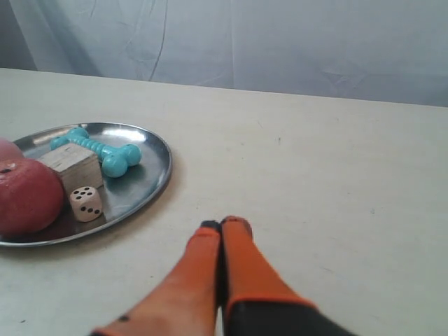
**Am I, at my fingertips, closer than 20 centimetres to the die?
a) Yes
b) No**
b

